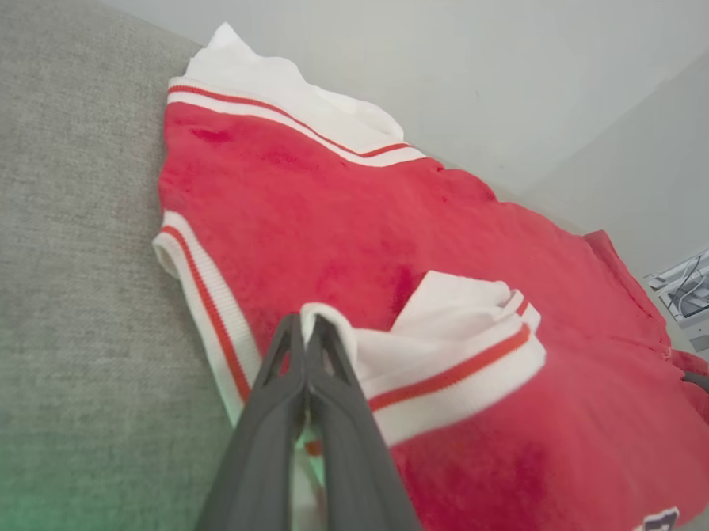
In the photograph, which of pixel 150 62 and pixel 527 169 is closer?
pixel 150 62

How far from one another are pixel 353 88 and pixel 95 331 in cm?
40.4

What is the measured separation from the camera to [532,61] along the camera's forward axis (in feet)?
1.54

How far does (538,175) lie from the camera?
641 mm

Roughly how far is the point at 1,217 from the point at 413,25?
409mm

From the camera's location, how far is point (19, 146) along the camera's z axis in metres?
0.12

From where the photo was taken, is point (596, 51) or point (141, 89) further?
point (596, 51)

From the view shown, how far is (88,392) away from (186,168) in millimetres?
99

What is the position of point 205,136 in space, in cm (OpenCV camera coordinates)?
(-7.1, -6.2, 17.8)

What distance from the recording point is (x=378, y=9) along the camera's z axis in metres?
0.37

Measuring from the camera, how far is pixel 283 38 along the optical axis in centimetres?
36.9

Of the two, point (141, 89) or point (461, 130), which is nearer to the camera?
point (141, 89)

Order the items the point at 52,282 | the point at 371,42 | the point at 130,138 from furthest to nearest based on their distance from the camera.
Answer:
the point at 371,42, the point at 130,138, the point at 52,282

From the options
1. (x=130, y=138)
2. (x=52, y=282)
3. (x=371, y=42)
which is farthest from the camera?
(x=371, y=42)

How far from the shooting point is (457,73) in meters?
0.46

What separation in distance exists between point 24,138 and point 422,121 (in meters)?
0.45

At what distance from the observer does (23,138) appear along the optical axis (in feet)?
0.41

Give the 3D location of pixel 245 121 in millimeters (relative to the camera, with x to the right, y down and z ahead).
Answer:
(-52, -70, 183)

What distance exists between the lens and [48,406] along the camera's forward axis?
87 mm

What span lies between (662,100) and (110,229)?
2.393ft

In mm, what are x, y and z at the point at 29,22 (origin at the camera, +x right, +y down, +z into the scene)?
(-158, -119, 166)

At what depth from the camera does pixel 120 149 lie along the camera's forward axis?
147 millimetres
